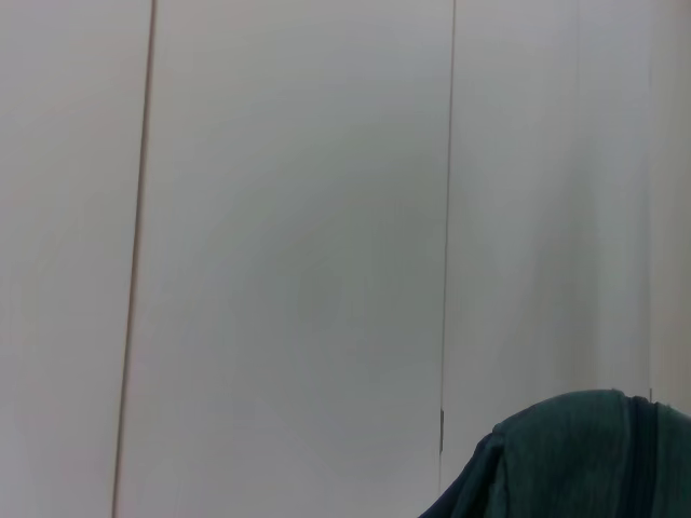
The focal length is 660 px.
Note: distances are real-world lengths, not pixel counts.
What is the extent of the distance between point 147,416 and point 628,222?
103.7 centimetres

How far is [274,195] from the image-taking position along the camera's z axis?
0.531m

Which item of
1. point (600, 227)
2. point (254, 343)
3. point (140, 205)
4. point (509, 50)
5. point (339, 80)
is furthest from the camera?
point (600, 227)

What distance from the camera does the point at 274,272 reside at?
52.9cm

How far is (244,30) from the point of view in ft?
1.688

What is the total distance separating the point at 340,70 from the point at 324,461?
1.142 feet

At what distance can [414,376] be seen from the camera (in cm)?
67.3

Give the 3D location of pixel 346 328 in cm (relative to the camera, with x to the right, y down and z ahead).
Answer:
(0.7, 6.0, 59.5)

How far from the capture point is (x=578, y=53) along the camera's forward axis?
3.421ft

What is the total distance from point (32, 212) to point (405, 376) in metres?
0.397

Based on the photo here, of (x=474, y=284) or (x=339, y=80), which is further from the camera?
(x=474, y=284)

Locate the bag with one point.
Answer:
(572, 459)

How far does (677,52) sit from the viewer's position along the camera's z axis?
1.537m

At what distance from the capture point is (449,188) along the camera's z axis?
2.424ft

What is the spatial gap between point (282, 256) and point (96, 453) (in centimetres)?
20.4

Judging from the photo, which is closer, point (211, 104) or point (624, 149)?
point (211, 104)

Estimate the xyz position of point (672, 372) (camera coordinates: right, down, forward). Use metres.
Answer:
(0.715, 0.238, 1.424)

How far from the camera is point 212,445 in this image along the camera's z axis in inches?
18.82
